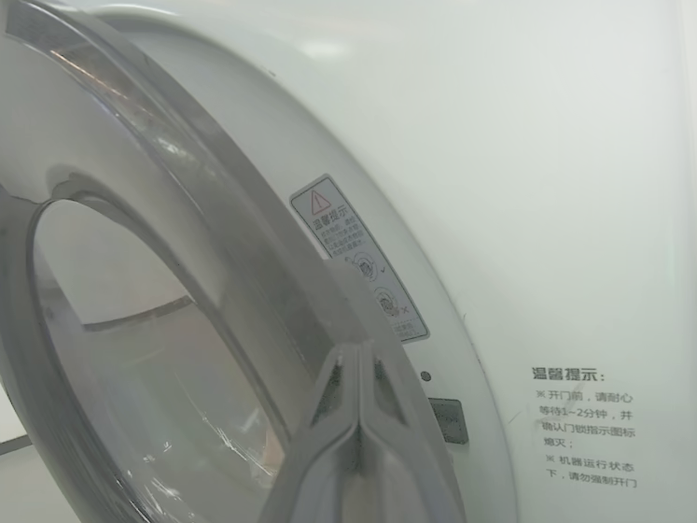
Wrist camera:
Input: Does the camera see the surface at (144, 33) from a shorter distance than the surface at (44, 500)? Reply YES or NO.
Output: YES
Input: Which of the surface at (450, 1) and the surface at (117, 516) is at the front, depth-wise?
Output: the surface at (450, 1)
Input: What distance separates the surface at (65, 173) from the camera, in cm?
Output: 17.5 cm
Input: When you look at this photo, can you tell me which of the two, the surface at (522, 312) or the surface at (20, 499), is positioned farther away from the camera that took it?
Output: the surface at (20, 499)
